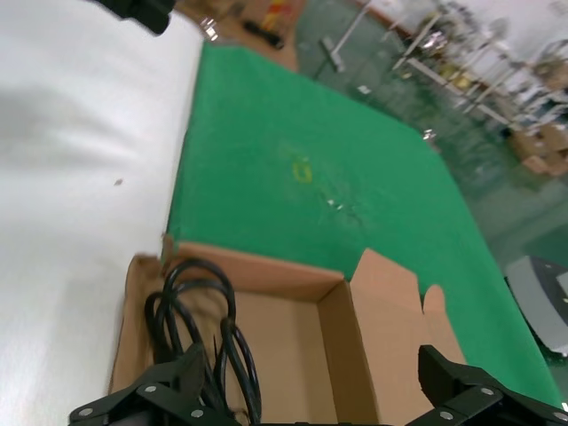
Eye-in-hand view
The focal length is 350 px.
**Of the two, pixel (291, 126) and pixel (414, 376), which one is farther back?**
pixel (291, 126)

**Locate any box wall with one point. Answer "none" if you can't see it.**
(330, 341)

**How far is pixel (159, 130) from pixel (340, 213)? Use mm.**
272

